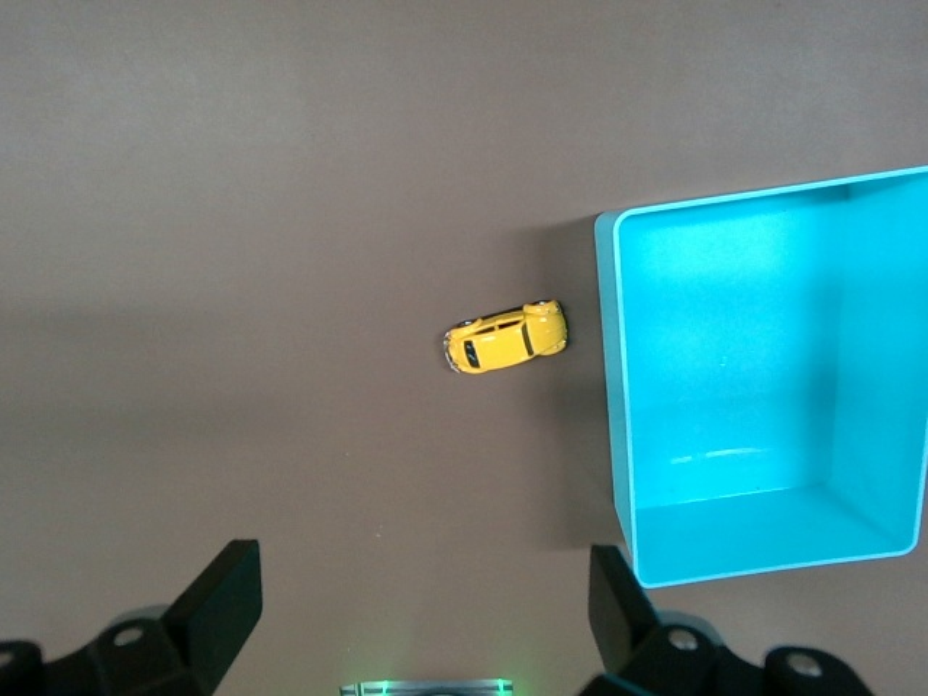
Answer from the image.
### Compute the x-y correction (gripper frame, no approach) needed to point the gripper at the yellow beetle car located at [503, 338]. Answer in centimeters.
4.5 cm right; 3.2 cm up

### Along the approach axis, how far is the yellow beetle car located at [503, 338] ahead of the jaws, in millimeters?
About 326 mm

